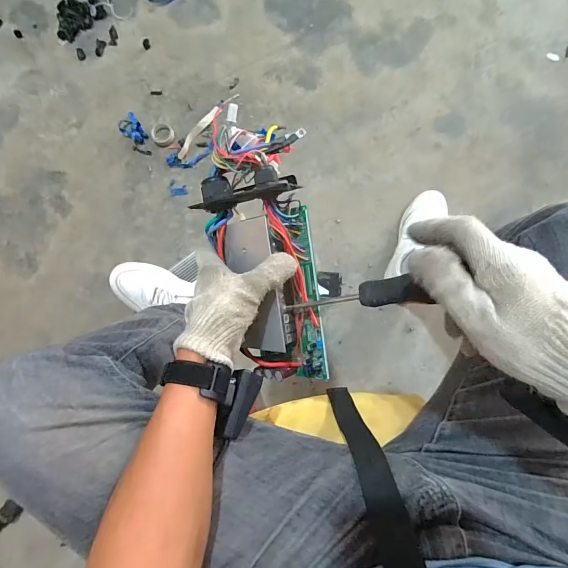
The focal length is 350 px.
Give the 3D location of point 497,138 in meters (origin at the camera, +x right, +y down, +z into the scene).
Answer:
(0.537, -0.367, 0.892)

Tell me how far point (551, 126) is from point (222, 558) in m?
1.131

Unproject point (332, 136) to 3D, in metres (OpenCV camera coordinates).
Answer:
(0.120, -0.363, 0.871)

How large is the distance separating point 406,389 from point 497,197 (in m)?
0.538

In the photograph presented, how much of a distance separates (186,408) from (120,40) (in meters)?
0.966

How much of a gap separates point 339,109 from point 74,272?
0.756 m

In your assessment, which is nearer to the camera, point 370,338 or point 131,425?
point 131,425

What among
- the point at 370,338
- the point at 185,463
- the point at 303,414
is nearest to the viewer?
the point at 185,463

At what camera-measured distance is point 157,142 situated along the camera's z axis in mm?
852

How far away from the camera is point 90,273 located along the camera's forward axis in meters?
0.853

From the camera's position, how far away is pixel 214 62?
88.1 centimetres

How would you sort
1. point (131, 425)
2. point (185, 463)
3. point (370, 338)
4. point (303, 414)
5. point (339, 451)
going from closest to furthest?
point (185, 463), point (131, 425), point (339, 451), point (303, 414), point (370, 338)

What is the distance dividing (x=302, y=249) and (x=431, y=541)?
28.6cm

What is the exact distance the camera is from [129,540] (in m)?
0.253

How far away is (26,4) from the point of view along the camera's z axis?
881 mm

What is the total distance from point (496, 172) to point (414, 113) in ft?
0.842

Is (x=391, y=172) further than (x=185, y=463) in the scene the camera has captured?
Yes

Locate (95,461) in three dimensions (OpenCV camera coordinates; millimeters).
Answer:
(-163, 154, 307)

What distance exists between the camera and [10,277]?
2.810 ft

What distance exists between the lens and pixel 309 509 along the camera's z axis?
32.9 centimetres

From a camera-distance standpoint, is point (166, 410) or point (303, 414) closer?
point (166, 410)

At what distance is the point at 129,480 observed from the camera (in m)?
0.282

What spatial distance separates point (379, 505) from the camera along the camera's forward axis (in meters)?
0.311
